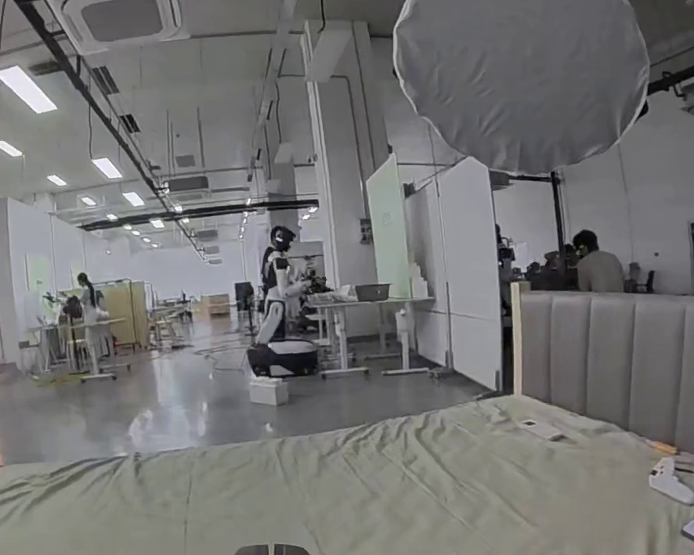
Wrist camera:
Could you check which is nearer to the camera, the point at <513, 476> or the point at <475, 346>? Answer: point at <513, 476>
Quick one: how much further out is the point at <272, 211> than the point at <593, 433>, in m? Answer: 6.75
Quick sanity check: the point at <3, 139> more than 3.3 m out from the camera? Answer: yes
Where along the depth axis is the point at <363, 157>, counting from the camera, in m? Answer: 6.66
